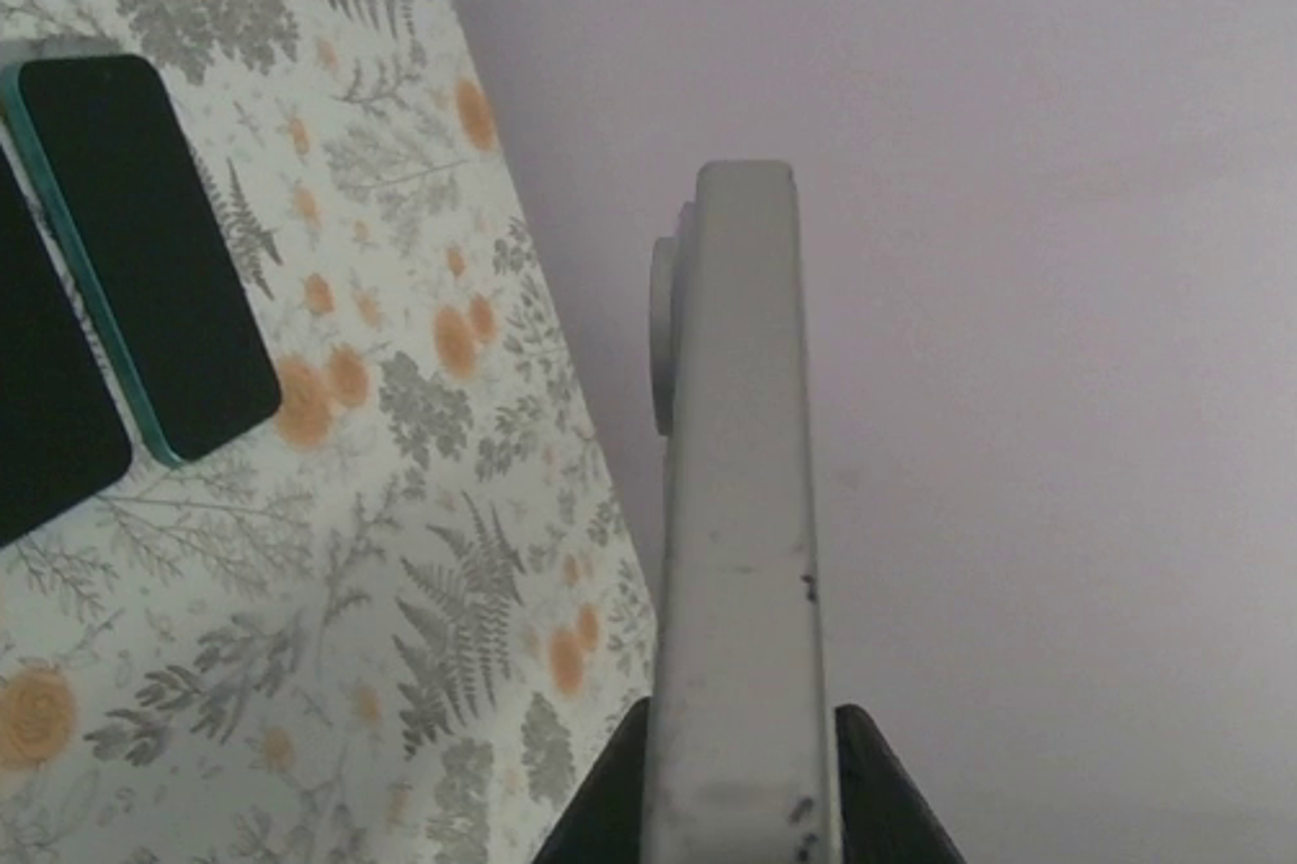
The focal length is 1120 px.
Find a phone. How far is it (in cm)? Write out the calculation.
Position in the image: (94, 119)
Edge pixels: (66, 59), (226, 440)
Span in pixels = sqrt((226 - 66)^2 + (440 - 59)^2) = 413 px
Physical span ≈ 14.4 cm
Distance from the camera = focal length * physical span / span in pixels = 1120 * 14.4 / 413 = 39.1 cm
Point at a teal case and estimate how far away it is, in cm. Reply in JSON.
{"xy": [9, 76], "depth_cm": 36.1}
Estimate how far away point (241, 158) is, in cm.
47.6
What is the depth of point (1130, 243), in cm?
74.1
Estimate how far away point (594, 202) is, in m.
0.794
